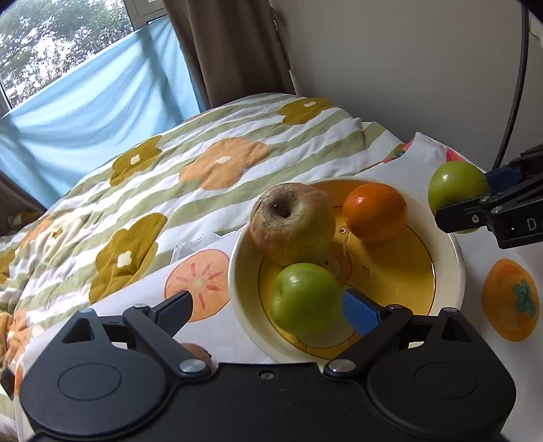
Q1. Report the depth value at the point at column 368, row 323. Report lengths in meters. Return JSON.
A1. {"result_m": 0.107}

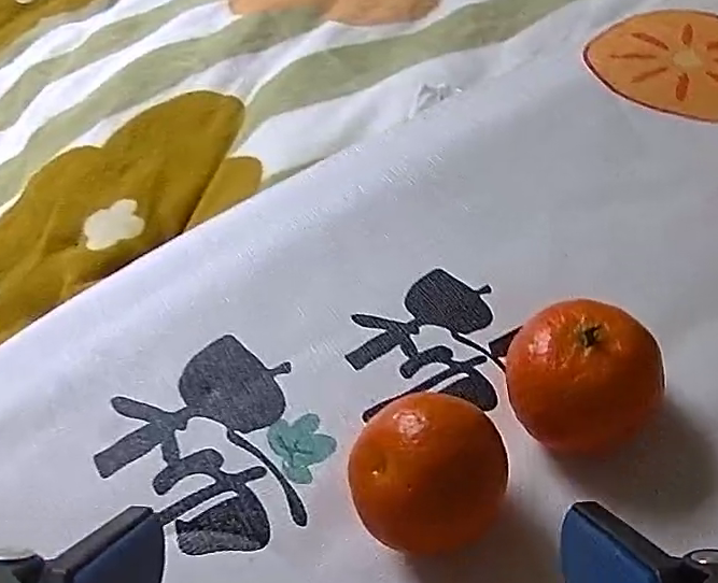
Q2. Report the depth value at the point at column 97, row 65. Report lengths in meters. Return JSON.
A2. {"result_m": 0.772}

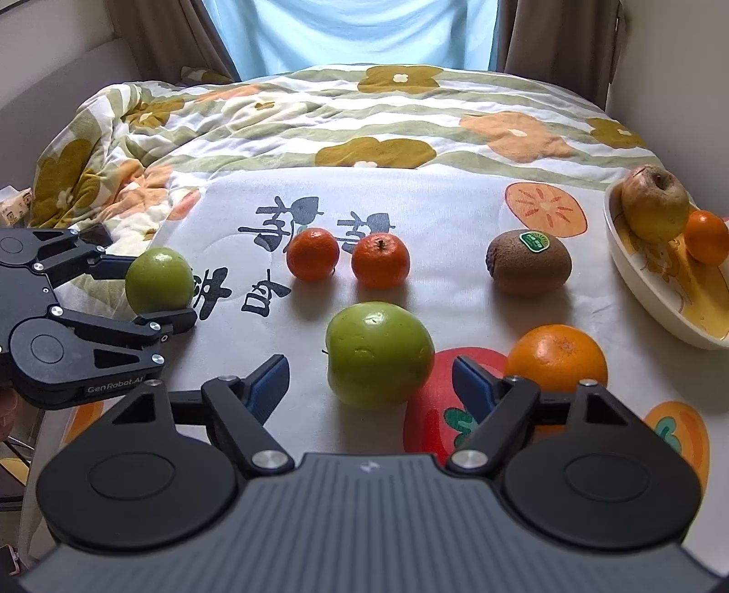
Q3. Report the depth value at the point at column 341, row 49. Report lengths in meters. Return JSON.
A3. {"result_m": 1.252}

